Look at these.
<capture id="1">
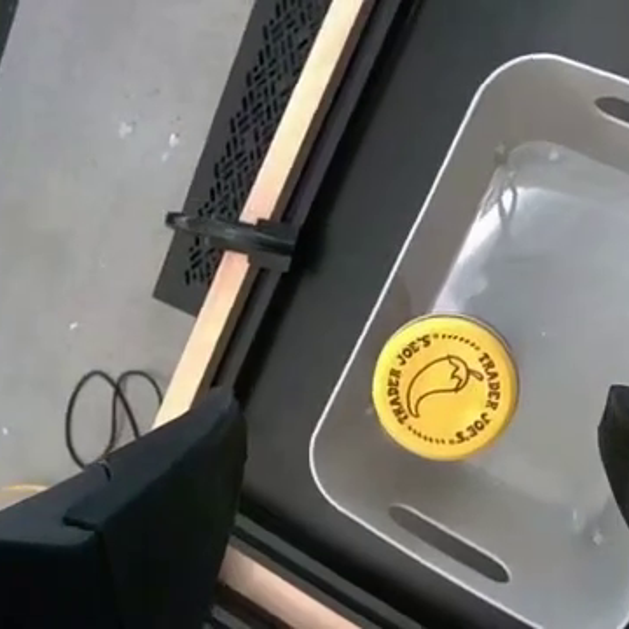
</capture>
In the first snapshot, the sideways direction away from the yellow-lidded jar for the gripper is left.
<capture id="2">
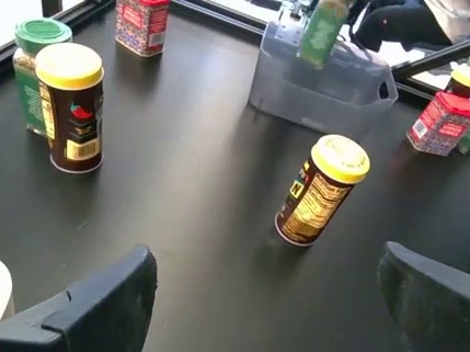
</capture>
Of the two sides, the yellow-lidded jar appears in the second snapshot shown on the right.
